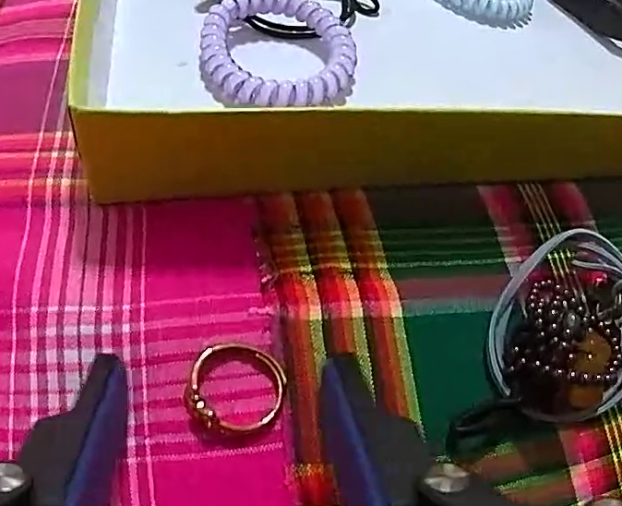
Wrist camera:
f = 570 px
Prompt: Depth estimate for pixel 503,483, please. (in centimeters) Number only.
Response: 12.1

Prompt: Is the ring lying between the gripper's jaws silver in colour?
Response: No, it is gold-coloured.

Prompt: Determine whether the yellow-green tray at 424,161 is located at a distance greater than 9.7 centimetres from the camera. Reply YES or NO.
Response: YES.

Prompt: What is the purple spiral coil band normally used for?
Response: Tying back hair.

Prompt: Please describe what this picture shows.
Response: A gold-coloured ring lies between two gripper jaws on brightly coloured plaid fabric, with a shallow yellowish box holding coil bands behind it and a clear round container of dark beads to the right.

